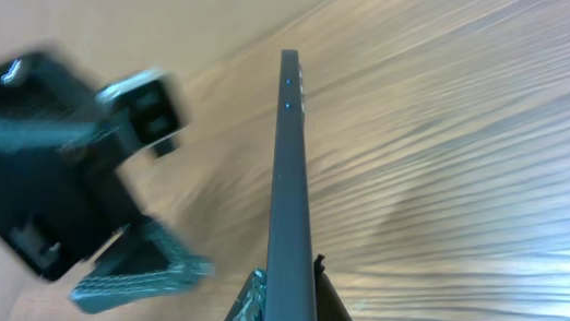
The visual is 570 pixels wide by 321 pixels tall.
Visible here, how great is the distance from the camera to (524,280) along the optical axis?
211mm

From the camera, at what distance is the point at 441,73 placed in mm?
318

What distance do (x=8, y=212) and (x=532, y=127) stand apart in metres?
0.33

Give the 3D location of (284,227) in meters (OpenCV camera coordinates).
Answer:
(0.000, 0.016, 0.083)

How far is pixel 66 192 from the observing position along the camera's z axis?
0.21 meters

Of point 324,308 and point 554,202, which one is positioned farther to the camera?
point 554,202

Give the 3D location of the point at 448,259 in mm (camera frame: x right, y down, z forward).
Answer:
(116, 70, 245)

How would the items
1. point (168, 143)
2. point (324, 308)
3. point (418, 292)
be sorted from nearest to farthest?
point (324, 308)
point (418, 292)
point (168, 143)

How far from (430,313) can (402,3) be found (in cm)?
32.5

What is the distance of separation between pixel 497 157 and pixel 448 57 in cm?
11.7

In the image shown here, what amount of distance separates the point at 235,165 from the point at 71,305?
1.229ft

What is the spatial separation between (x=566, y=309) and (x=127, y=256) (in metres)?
0.26

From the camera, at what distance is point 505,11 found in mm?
304

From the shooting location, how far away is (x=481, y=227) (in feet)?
0.79

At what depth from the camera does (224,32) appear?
57.4 centimetres

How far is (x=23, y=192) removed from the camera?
0.625 feet

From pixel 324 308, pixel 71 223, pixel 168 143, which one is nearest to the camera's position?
pixel 324 308

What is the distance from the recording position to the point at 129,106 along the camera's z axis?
244 mm

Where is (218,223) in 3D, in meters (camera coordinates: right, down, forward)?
(-0.079, 0.075, 0.429)

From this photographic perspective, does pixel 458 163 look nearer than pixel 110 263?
No

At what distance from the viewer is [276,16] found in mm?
536

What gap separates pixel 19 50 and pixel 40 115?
66.7 cm
